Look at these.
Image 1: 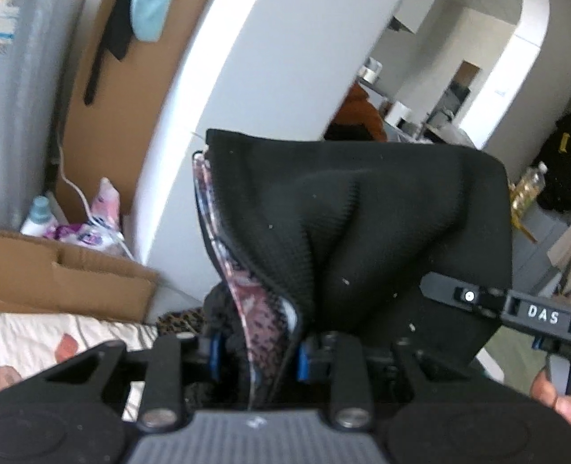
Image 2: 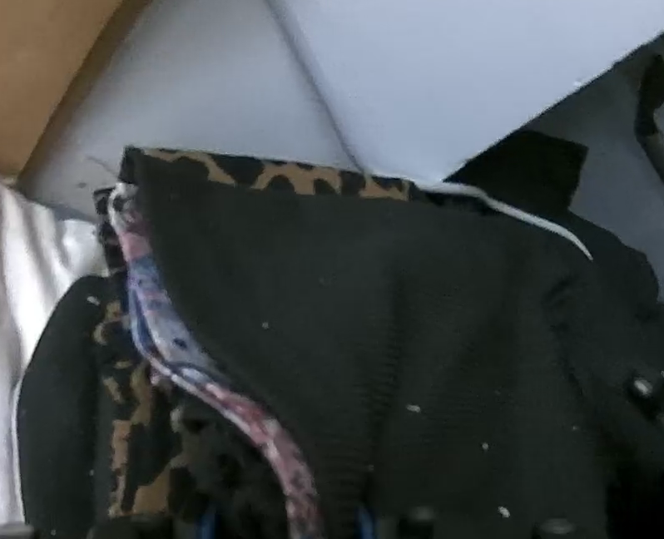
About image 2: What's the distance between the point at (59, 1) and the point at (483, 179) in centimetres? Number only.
38.7

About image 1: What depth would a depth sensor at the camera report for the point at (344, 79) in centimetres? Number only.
53.2

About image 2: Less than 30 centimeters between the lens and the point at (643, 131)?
no

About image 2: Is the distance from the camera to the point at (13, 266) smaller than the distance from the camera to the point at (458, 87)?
yes

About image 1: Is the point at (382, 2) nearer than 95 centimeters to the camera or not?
yes

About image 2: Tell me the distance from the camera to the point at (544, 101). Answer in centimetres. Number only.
30.6

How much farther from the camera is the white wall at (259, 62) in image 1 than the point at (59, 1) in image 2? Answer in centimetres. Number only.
29.3

